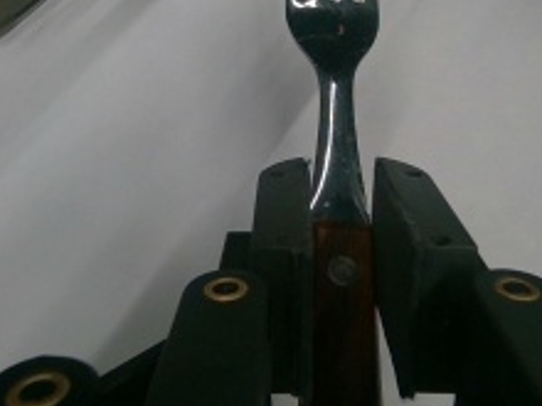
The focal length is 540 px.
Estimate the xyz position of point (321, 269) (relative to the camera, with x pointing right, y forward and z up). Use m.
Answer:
(0.009, 0.091, -0.011)

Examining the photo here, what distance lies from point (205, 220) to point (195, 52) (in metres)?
0.058

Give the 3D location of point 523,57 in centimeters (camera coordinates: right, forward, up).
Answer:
(8.7, 17.8, 5.0)

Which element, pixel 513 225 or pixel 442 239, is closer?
pixel 442 239

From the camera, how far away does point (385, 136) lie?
160 mm

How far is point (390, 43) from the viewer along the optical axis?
0.580ft

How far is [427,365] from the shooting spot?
77 millimetres

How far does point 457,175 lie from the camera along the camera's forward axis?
156 millimetres

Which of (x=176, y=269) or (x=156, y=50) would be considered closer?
(x=176, y=269)

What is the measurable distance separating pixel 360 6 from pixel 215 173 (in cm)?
6.3

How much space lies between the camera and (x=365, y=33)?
0.111m

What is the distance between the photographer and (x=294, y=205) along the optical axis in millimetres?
90

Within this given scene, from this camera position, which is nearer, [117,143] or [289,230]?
[289,230]

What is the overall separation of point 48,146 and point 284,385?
105 mm

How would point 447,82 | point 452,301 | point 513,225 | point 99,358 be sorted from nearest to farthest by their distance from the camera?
point 452,301
point 99,358
point 513,225
point 447,82

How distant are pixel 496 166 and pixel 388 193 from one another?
84 mm

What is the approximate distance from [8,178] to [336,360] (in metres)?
0.107

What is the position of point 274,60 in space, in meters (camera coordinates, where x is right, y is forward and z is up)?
(0.001, 0.170, 0.046)

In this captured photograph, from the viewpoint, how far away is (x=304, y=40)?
113 millimetres

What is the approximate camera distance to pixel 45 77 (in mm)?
162

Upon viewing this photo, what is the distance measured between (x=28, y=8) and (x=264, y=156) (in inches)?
3.62

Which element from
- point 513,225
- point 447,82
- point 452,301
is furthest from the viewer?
point 447,82

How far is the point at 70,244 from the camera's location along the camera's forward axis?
140 mm
